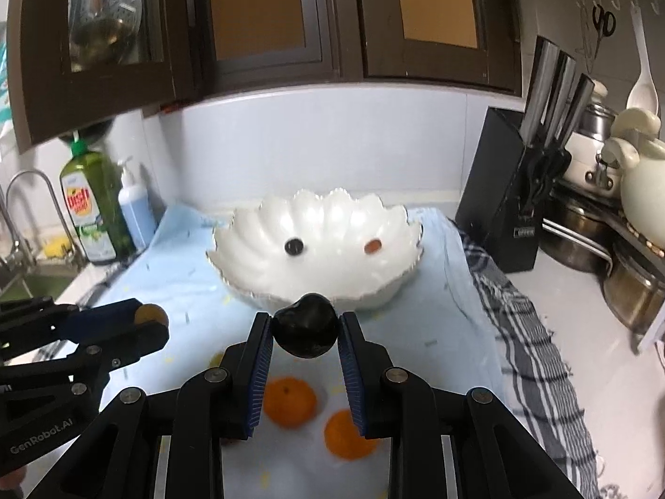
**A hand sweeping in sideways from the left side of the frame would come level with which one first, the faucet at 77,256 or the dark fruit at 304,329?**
The faucet

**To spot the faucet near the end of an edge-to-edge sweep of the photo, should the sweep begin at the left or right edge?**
Right

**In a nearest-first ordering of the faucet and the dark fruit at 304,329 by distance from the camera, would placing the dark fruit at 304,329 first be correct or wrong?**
Correct

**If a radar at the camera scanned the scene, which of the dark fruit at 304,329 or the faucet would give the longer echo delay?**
The faucet

